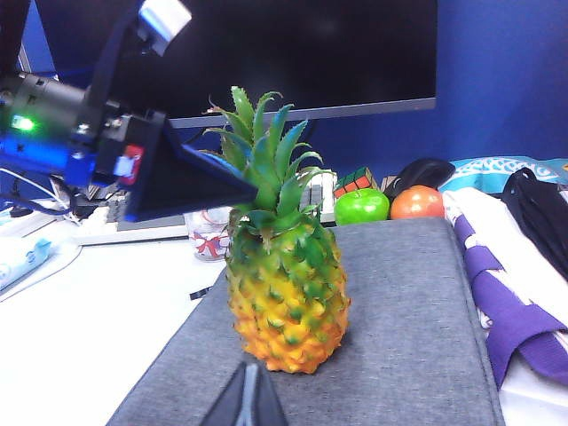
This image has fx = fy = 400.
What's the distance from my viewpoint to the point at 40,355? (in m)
Approx. 0.423 m
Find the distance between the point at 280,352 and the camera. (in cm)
Approx. 30.7 cm
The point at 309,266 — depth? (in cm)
Approx. 28.2 cm
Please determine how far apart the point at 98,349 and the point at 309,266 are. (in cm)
Approx. 27.4 cm
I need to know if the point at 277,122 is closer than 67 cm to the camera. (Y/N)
Y
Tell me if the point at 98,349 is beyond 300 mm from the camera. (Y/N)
Y
